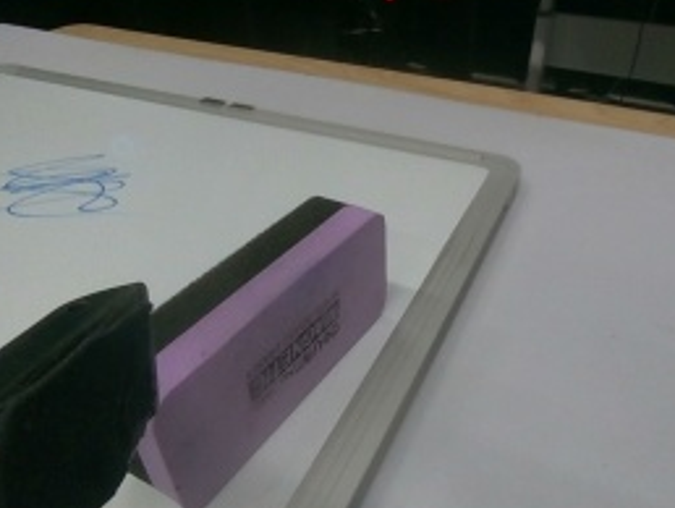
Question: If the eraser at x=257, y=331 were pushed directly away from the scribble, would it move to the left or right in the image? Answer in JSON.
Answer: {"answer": "right"}

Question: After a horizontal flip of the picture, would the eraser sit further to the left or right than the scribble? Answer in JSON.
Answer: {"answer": "left"}

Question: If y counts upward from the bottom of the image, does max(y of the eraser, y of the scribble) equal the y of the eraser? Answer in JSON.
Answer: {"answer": "no"}

